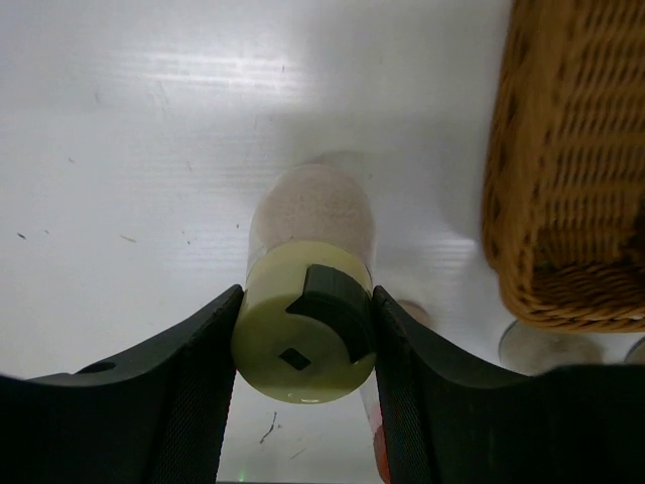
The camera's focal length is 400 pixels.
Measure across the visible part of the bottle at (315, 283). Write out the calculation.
Real size ~ 4.3 cm
Opposite edges: (246, 283), (371, 283)
Size in the image = 371 - 246 = 125 px
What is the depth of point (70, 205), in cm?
25.3
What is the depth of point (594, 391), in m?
0.032
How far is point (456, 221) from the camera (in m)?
0.256
